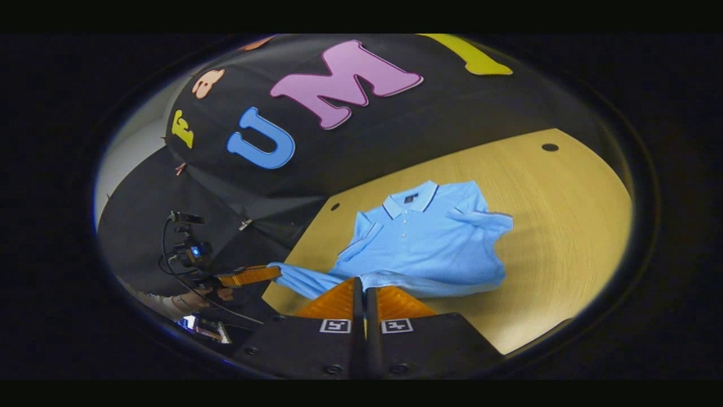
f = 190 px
Quick one: the spot at pixel (358, 185) nearer the lens than the spot at pixel (471, 149)?
No

What's the camera depth reading for the spot at pixel (286, 279), in inches? Number only.
13.2

Is the spot at pixel (420, 190) in front of the spot at pixel (480, 280), as seen from the camera?
No

Need depth of the spot at pixel (240, 178) from the camera. (in inches) Number only.
29.2

what is distance of the spot at pixel (360, 148) to the camera
(in inches) Number only.
23.8

dist the spot at pixel (286, 279) to the spot at pixel (471, 149), in inches? Number only.
27.6

